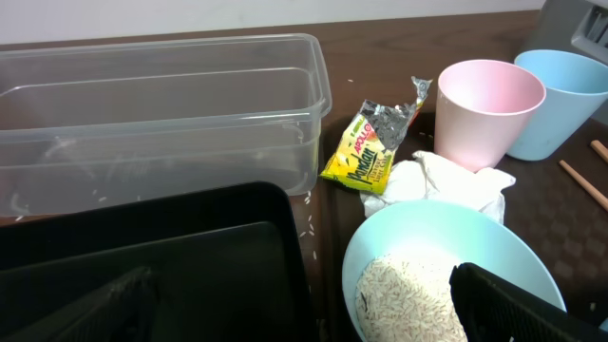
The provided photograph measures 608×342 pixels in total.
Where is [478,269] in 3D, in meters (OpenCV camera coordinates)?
(0.048, 0.027, 0.085)

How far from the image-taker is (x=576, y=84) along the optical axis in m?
0.280

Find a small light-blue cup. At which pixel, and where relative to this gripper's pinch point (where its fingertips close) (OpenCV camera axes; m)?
(560,100), offset (0.204, -0.090, 0.148)

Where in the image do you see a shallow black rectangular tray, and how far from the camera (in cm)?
(142, 256), 24.1 cm

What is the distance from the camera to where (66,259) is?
241mm

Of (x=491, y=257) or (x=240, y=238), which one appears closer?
(x=491, y=257)

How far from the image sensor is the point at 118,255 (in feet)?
0.796

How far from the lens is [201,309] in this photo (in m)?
0.213

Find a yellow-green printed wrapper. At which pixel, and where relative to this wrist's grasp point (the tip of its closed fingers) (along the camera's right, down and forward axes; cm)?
(370, 147), offset (6.2, -5.6, 20.0)

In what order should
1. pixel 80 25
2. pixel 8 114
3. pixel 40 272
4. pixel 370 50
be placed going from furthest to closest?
pixel 80 25, pixel 370 50, pixel 8 114, pixel 40 272

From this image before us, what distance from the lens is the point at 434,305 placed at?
20.0 cm

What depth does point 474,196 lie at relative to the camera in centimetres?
25.5

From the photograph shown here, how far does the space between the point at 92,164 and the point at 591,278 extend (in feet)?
1.225

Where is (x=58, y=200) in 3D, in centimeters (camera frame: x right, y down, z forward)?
(-21.1, 2.5, 26.0)

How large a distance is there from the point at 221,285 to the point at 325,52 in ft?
1.261

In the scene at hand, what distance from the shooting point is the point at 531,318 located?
0.209ft

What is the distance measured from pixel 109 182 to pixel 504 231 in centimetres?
29.0

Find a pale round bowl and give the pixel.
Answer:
[446,233]

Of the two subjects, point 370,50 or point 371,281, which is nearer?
point 371,281

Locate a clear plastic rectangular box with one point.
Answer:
(162, 113)

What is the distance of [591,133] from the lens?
1.069 feet

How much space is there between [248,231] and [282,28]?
0.422 m

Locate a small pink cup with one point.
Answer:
[484, 108]
